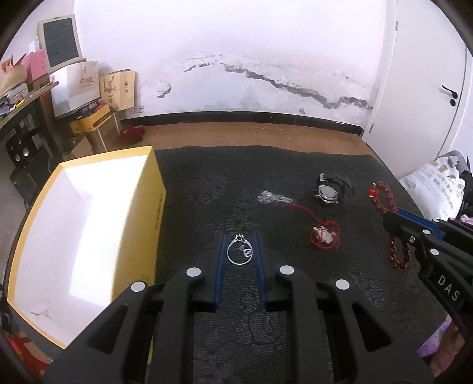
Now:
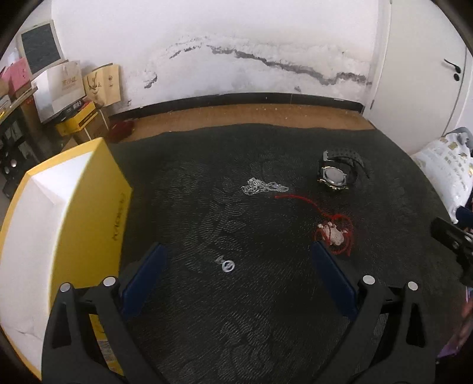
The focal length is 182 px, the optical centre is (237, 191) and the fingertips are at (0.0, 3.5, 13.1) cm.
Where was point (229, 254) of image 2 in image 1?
[248, 244]
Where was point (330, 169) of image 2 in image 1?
[324, 188]
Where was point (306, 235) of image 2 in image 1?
[304, 234]
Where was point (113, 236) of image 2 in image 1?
[155, 226]
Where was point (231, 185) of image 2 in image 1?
[248, 195]
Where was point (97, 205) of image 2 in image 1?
[148, 199]
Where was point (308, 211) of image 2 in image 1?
[306, 218]
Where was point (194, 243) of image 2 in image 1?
[222, 236]
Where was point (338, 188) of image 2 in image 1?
[330, 201]
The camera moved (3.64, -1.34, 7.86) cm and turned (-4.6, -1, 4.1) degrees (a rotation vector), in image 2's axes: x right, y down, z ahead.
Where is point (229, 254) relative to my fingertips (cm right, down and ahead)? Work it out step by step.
In image 1: (248, 244)
Lens distortion: small
With the camera's turn undone = (248, 244) rotated by (4.6, 1, -4.1) degrees = (254, 228)
Parallax in y = 228 - 254 = -26 px
Pixels from centre = 228 - 191 = 37 px
Depth = (focal length × move down - pixels from centre × move ahead) / parallax = (182 × (-1.34) - 37 × 7.86) / (-26) = (-243.88 - 290.82) / (-26) = -534.7 / (-26) = 20.6 cm
Right of the camera ≈ -0.9 cm
Down from the camera ≈ 7.5 cm
From the fingertips = (right, down, depth) - fingertips = (-0.9, 7.5, 20.6) - (0.0, 3.5, 13.1) = (-0.9, 4.0, 7.5) cm
Is that point where the fingertips would close? no
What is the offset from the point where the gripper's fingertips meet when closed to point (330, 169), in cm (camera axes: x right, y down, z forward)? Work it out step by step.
In image 1: (324, 188)
Lens distortion: too large to triangulate
Depth ≈ 26.0 cm
Right of the camera ≈ 14.8 cm
Down from the camera ≈ -3.4 cm
From the fingertips = (right, down, depth) - fingertips = (14.8, -3.4, 26.0) - (0.0, 3.5, 13.1) = (14.8, -6.9, 12.9) cm
Is that point where the fingertips would close? no
